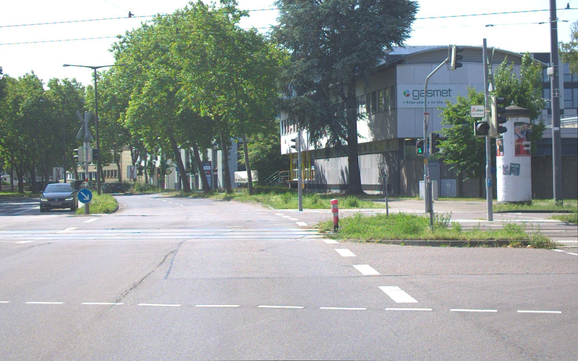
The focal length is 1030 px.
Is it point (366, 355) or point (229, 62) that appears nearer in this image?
point (366, 355)

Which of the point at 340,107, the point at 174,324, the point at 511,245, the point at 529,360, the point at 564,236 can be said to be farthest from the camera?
the point at 340,107

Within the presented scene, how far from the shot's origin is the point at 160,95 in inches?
2839

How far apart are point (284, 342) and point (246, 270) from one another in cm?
651

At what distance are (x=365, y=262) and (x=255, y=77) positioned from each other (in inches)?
1780

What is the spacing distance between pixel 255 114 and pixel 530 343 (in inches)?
2107

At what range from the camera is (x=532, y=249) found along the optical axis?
18635mm

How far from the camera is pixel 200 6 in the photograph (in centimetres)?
7456

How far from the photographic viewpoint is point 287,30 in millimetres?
67001

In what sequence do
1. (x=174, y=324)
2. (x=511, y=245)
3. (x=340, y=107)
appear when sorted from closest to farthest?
(x=174, y=324)
(x=511, y=245)
(x=340, y=107)

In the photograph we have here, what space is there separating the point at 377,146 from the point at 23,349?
67.2 metres

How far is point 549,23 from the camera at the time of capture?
38.8 m

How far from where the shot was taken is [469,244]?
19.3 m

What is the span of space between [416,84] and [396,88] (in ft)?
10.6

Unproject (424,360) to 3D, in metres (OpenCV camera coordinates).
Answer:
(1.11, 1.49, 8.38)

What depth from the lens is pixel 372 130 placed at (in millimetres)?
74103

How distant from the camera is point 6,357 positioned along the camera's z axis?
335 inches

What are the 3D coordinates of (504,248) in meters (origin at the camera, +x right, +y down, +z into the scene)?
(3.99, 1.31, 18.90)

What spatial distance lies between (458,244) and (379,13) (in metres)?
46.7

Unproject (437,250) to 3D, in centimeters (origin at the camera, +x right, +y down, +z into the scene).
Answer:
(274, 133, 1874)

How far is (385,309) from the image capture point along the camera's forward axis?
1133cm

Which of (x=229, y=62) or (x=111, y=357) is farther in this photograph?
(x=229, y=62)

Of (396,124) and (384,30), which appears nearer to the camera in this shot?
(384,30)
